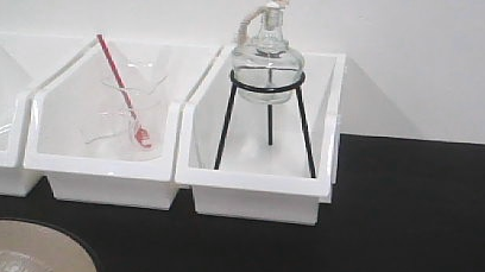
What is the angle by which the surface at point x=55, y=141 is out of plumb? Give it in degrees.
18°
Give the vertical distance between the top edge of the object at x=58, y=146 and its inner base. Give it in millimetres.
105 mm
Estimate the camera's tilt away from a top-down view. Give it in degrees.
61°
